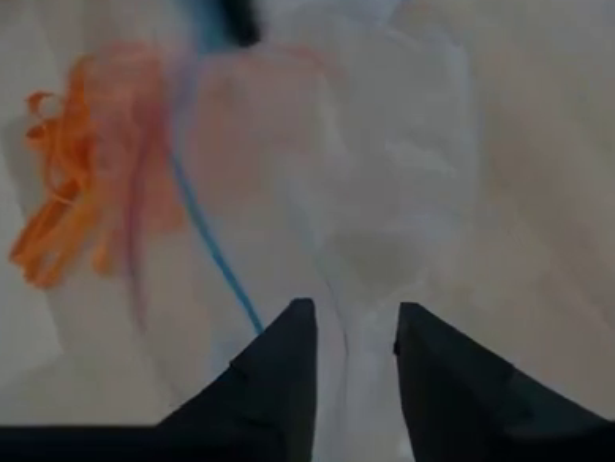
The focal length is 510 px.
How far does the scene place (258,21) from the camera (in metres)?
0.280

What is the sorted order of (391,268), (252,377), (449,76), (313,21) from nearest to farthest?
(252,377)
(391,268)
(449,76)
(313,21)

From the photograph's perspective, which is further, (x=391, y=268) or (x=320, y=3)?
(x=320, y=3)

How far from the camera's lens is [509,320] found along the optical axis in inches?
8.36

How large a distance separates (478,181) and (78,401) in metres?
0.204

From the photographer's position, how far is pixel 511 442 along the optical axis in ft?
0.178

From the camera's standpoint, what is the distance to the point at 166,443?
3.5 centimetres

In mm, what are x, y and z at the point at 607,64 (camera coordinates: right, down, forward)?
(142, -79, 244)

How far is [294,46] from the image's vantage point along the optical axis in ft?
0.885

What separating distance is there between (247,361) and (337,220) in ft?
0.536

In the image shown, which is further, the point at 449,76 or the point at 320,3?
the point at 320,3

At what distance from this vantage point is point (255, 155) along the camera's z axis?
9.92 inches

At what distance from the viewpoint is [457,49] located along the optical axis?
0.257 m

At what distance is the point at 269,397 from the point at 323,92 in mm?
214

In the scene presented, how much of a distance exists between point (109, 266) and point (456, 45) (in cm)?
20.1

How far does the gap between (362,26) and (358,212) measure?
0.339ft

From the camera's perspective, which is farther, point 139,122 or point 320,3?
point 320,3

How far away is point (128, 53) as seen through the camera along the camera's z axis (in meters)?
0.279

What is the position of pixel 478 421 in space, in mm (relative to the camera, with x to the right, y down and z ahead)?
(21, 23, 62)

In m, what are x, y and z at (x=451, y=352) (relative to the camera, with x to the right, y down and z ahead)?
(0.022, 0.018, 0.078)

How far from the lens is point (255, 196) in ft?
0.804

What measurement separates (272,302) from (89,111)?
0.431 ft

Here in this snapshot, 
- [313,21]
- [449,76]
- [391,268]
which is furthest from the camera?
[313,21]
